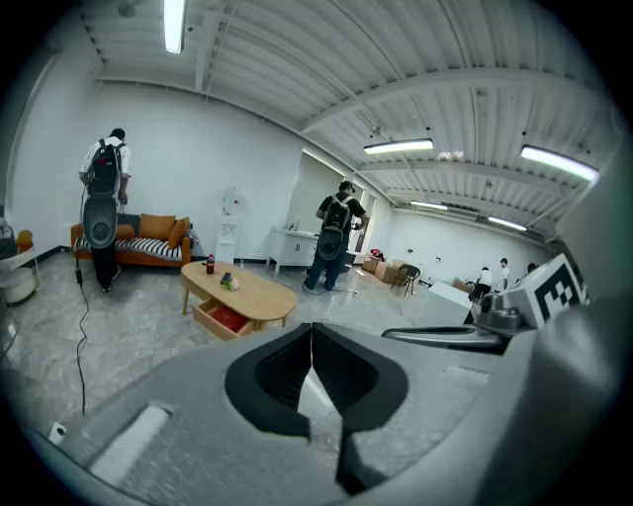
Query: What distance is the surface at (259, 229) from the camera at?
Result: 2.7 m.
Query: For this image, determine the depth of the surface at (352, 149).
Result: 3.1 m.
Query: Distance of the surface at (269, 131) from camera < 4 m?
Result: Yes.
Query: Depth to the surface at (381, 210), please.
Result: 5.4 m.
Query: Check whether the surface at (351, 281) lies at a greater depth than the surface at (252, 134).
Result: Yes.
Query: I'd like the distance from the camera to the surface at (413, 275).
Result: 3.5 m.
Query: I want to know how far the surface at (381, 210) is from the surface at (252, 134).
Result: 4.9 m.
